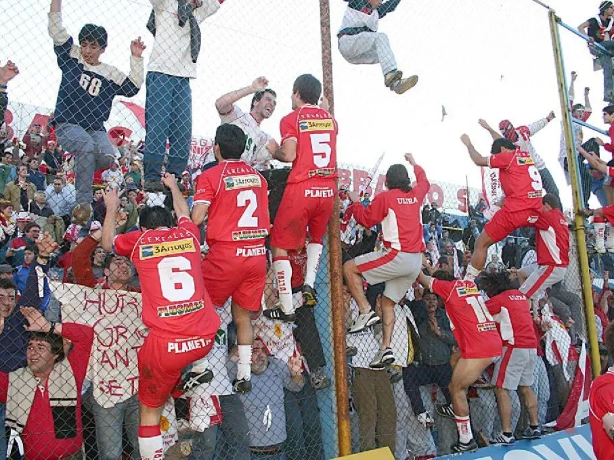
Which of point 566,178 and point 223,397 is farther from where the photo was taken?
point 566,178

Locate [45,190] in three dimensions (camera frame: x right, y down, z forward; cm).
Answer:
(-318, -48, 706)

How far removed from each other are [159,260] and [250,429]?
1854mm

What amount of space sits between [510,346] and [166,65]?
4671 mm

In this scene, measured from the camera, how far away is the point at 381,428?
5.84 meters

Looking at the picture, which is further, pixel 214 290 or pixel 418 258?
pixel 418 258

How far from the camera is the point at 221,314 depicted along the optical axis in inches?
202

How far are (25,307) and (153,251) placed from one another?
117 centimetres

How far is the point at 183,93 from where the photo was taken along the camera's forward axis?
5106mm

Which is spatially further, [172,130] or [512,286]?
[512,286]

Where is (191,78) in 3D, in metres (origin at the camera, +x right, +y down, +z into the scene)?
(-1.01, -1.33, 5.11)

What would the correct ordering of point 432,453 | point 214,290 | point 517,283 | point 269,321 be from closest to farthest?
point 214,290 → point 269,321 → point 432,453 → point 517,283

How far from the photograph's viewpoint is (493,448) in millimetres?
6127

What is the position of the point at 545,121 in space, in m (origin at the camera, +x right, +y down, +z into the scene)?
(3.39, -1.54, 8.43)

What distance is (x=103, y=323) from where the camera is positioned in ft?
14.8

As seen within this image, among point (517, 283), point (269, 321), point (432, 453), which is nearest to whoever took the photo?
point (269, 321)

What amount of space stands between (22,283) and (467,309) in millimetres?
4429

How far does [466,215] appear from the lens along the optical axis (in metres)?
14.0

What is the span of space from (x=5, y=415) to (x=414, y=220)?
12.6ft

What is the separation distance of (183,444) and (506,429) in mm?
3529

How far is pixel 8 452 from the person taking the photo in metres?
4.03

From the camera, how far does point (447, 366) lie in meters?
6.74

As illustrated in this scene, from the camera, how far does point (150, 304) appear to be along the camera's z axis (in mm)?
3993
